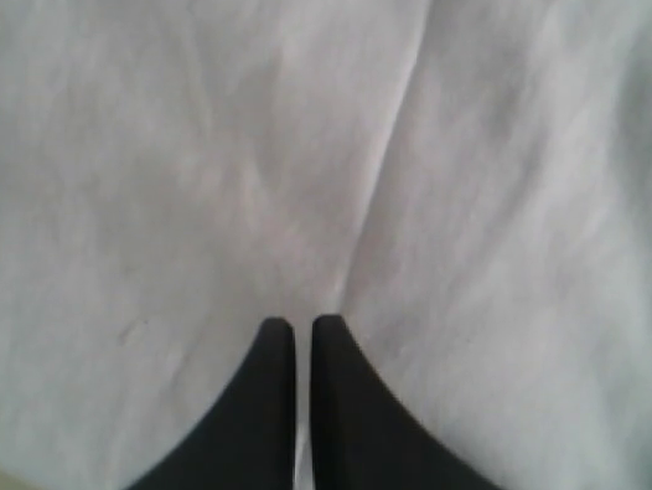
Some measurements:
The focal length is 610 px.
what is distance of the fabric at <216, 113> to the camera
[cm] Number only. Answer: 15.8
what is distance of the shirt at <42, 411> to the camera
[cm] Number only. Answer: 19.1
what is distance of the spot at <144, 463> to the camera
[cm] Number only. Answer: 18.9
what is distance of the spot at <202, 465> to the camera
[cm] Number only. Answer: 7.3
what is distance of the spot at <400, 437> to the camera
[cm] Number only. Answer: 7.9
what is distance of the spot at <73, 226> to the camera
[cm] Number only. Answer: 17.4
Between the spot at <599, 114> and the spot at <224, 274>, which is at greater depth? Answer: spot at <224, 274>
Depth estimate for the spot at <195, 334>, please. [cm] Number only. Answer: 17.5
